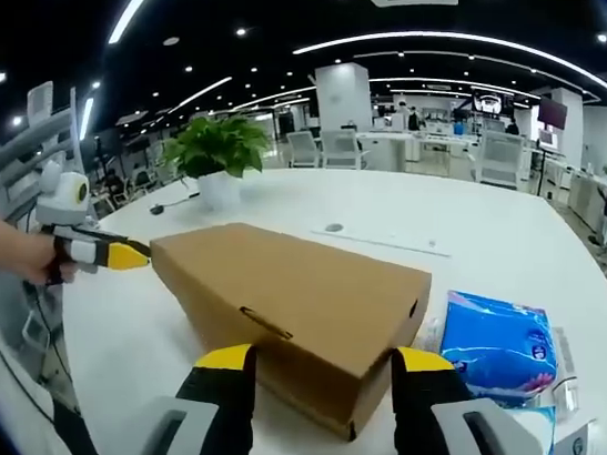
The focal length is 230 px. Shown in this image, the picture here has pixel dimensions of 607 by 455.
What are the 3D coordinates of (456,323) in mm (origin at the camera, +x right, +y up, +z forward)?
(139, -85, 167)

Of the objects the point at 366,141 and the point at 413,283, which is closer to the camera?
the point at 413,283

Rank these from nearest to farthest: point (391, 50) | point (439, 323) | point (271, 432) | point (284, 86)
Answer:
point (271, 432)
point (439, 323)
point (391, 50)
point (284, 86)

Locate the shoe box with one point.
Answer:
(299, 301)

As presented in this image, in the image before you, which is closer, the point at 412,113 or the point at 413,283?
the point at 413,283

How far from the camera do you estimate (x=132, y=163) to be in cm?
484.5

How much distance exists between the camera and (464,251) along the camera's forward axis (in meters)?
0.365

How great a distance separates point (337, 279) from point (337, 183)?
0.736 meters

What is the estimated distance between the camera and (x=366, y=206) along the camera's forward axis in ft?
2.016

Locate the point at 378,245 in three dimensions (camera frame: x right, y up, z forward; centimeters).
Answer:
(14.3, -3.4, 42.8)

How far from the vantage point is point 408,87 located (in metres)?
5.115

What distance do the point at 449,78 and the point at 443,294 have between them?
666.0 cm

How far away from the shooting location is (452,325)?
0.167 m

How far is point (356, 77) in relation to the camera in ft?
15.370

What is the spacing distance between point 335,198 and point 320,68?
5644 mm

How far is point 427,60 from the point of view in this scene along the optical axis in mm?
3883

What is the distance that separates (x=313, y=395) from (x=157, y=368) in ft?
0.831

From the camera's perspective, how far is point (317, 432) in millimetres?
150
